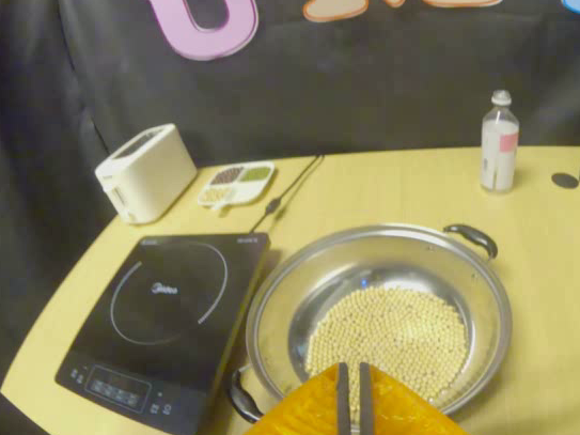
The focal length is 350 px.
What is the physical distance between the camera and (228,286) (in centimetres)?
43.5

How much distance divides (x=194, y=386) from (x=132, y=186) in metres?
0.480

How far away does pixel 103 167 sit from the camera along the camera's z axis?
65.6 cm

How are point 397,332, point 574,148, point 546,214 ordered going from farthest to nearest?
point 574,148 → point 546,214 → point 397,332

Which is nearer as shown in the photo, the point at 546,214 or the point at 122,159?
the point at 546,214

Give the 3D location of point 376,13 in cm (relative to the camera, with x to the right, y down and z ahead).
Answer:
(13.6, -42.4, 50.7)

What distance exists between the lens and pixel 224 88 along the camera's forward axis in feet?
2.290

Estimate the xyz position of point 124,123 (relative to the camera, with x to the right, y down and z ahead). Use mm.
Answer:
(-462, -286, 830)

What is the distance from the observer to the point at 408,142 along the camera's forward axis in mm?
683

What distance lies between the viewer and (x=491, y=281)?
303mm

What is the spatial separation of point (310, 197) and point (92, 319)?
0.460 m

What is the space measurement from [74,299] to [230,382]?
44.0cm

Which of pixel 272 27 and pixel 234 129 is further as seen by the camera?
pixel 234 129

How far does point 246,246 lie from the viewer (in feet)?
1.615

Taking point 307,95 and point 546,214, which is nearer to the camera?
point 546,214

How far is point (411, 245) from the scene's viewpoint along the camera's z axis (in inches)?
15.35

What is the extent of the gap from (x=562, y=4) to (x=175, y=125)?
2.944ft

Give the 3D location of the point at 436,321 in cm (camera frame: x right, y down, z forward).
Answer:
(16.8, 13.9, 35.8)

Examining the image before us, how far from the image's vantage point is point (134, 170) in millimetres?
640

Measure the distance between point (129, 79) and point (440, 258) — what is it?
81.6 cm

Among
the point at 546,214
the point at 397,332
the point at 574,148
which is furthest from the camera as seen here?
the point at 574,148

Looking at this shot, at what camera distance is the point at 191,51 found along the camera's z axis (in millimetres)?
644

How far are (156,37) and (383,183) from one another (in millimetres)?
624
